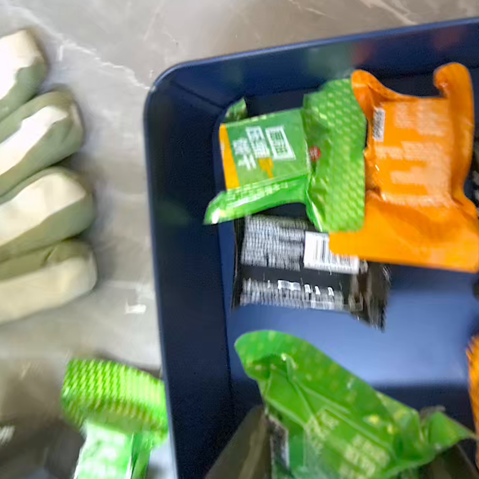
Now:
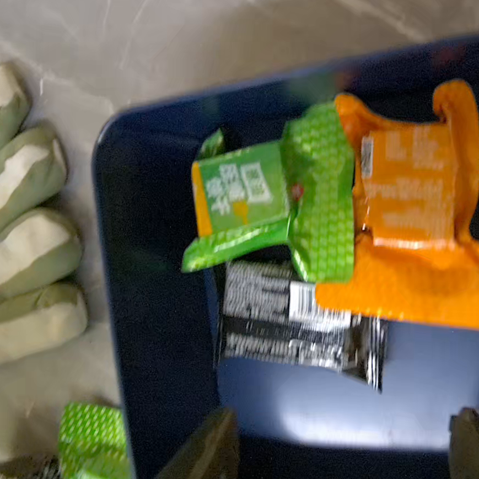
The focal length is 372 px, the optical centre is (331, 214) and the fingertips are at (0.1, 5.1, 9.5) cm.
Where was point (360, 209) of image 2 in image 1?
[371, 169]
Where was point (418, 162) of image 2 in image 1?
[422, 129]
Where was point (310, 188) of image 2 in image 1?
[325, 151]
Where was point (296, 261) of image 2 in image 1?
[312, 213]
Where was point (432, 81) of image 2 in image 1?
[433, 64]
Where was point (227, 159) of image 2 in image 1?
[253, 121]
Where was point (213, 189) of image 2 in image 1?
[240, 147]
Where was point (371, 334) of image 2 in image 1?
[375, 279]
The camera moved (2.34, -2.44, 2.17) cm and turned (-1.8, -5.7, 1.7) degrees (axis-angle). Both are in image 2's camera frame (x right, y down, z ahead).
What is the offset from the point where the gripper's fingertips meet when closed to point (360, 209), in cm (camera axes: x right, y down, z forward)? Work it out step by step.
Match in image 1: (371, 169)
Lens distortion: small
Corrected for the turn = (371, 169) rotated by (1.8, 5.7, -1.7) degrees = (408, 155)
Disparity in y = 155 - 209 = -54 px
Pixels from centre = 155 - 214 = -59 px
Depth = (focal length * move down - pixels from centre * move ahead) / disparity = (372 * (-2.44) - (-59) * 2.17) / (-54) = (-907.68 - (-128.03)) / (-54) = -779.65 / (-54) = 14.4 cm
Right of the camera = (x - centre x) * depth / focal length = (360 - 331) * 14.4 / 372 = 1.1 cm
Down from the camera = (y - centre y) * depth / focal length = (209 - 214) * 14.4 / 372 = -0.2 cm
Offset = (right, down, depth) - fingertips = (1.1, -0.2, 14.4) - (0.1, 5.1, 9.5) = (1.0, -5.3, 4.9) cm
Between the fingers? no
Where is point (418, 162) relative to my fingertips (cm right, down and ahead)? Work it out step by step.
Match in image 1: (422, 129)
Lens distortion: small
Corrected for the turn = (422, 129) rotated by (1.8, 5.7, -1.7) degrees = (460, 111)
Disparity in y = 111 - 162 = -51 px
Pixels from centre = 111 - 214 = -103 px
Depth = (focal length * move down - pixels from centre * move ahead) / disparity = (372 * (-2.44) - (-103) * 2.17) / (-51) = (-907.68 - (-223.51)) / (-51) = -684.17 / (-51) = 13.4 cm
Right of the camera = (x - centre x) * depth / focal length = (418 - 331) * 13.4 / 372 = 3.1 cm
Down from the camera = (y - centre y) * depth / focal length = (162 - 214) * 13.4 / 372 = -1.9 cm
Offset = (right, down, depth) - fingertips = (3.1, -1.9, 13.4) - (0.1, 5.1, 9.5) = (3.0, -7.0, 3.9) cm
Between the fingers? no
